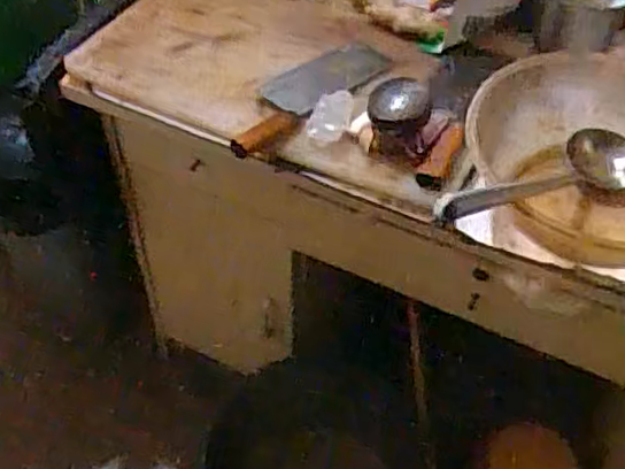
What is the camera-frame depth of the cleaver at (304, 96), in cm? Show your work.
Edges: (230, 147), (380, 52)
Actual size across the line of sight ≈ 22.5 cm
Size in the image = √((380 − 230)² + (147 − 52)²) = 178 px
Focal length ≈ 750 px
Distance = focal length × actual size ÷ size in the image = 750 × 22.5 ÷ 178 = 94.8 cm
